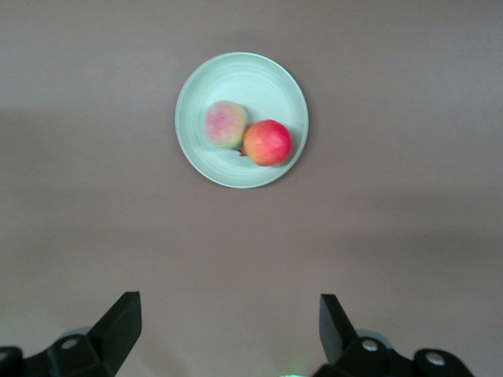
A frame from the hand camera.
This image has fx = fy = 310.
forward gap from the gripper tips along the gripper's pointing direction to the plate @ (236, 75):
38.5 cm
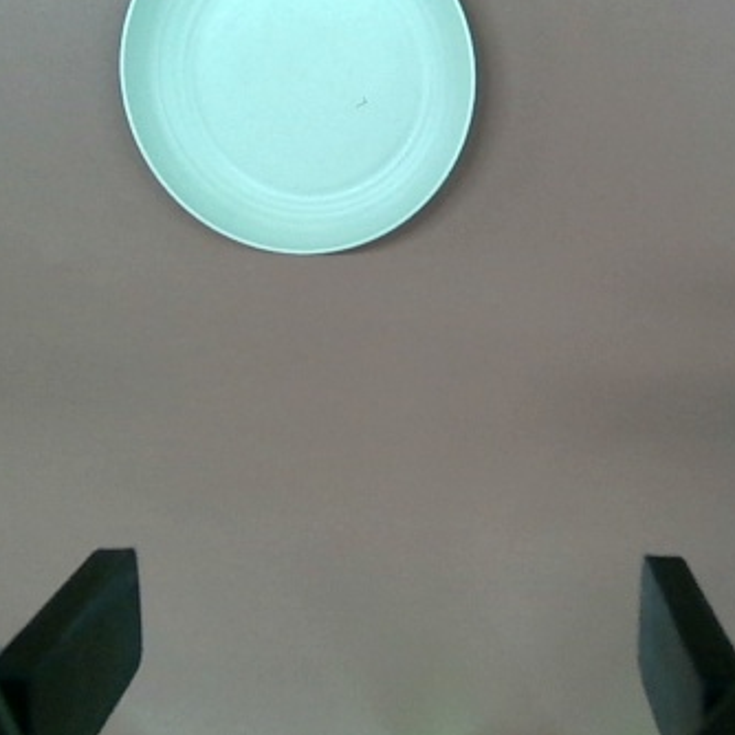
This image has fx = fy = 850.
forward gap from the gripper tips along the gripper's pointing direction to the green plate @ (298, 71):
41.2 cm
